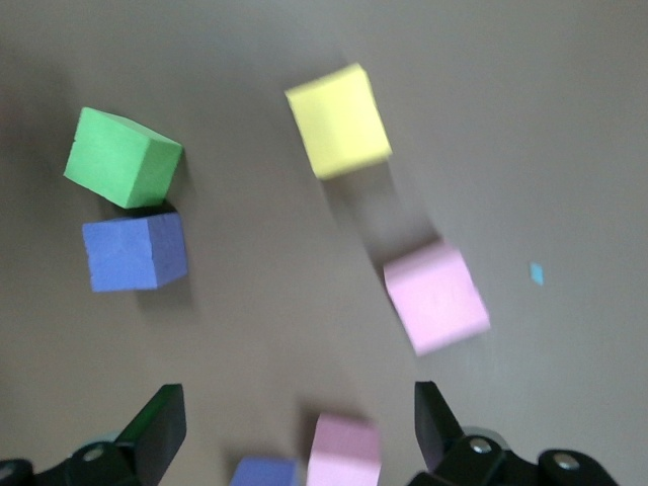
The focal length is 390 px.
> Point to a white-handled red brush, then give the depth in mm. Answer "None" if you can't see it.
None
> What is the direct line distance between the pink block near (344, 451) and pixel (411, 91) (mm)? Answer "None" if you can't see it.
317 mm.
